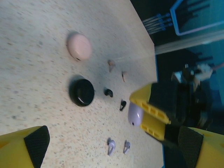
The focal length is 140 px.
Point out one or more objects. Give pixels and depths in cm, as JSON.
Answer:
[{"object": "black earbuds", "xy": [109, 92], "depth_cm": 31.4}, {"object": "pink earbuds", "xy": [111, 63], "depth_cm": 35.1}, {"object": "lavender charging case", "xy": [135, 113], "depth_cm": 19.7}]

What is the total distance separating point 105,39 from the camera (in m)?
0.355

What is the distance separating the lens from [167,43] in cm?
87.7

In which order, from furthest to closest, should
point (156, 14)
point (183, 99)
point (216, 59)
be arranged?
1. point (216, 59)
2. point (156, 14)
3. point (183, 99)

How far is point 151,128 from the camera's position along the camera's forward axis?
222 millimetres

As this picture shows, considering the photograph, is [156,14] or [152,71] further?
[152,71]

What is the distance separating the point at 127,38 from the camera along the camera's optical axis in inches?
19.34

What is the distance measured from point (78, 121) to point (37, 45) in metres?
0.136

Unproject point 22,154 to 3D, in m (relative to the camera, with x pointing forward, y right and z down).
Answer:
(0.071, -0.047, 0.037)

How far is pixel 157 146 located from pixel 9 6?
27.49 inches

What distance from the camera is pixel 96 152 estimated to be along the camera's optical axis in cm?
26.4

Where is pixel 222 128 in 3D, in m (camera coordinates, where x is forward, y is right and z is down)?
(0.162, 0.132, 0.053)

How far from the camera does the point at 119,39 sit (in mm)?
430

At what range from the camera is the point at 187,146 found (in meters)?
0.083

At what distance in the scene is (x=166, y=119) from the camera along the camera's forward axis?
171 millimetres

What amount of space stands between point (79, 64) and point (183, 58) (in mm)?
776

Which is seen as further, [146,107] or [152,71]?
[152,71]

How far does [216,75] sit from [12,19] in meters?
0.882
